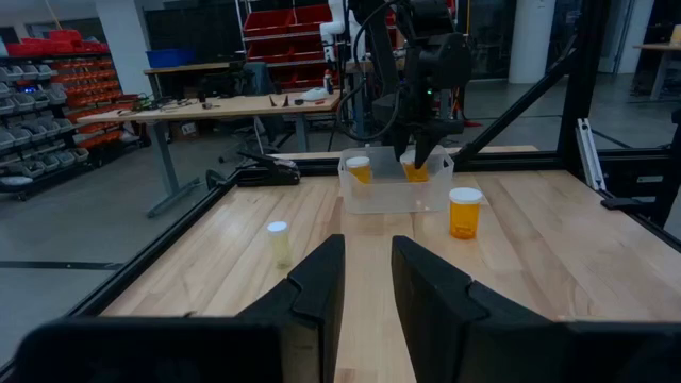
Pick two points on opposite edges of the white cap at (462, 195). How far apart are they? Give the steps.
True size ~ 4.6 cm
Edges: (449, 195), (482, 195)
Size in pixels = 482 - 449 = 33 px
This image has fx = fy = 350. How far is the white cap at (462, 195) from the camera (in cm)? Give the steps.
Distance from the camera = focal length * true size / size in pixels = 350 * 4.6 / 33 = 48.8 cm
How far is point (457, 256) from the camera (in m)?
0.466
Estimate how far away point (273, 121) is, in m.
3.514
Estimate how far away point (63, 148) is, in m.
3.650
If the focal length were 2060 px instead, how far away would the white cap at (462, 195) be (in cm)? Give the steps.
Distance from the camera = focal length * true size / size in pixels = 2060 * 4.6 / 33 = 287.2 cm
